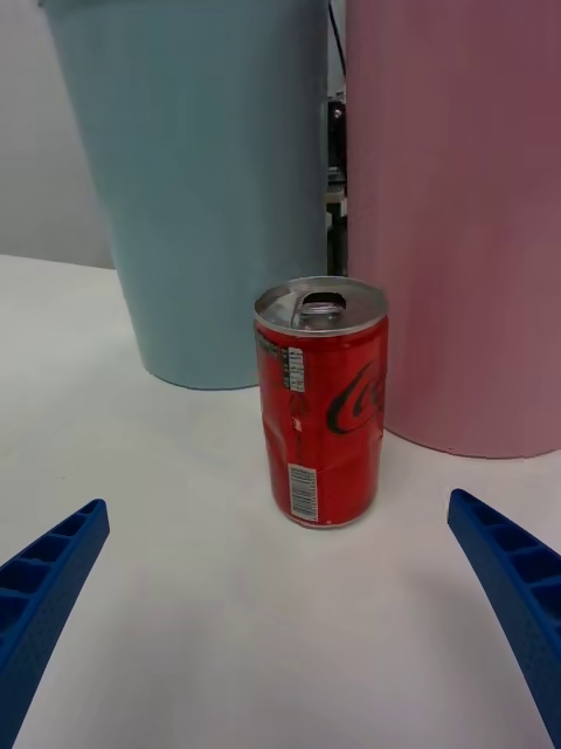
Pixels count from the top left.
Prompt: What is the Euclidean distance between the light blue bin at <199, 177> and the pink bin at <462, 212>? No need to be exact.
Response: 13 cm

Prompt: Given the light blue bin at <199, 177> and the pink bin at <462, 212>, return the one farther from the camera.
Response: The light blue bin

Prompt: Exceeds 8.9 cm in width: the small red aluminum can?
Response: No

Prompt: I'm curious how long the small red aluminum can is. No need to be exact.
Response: 11 cm

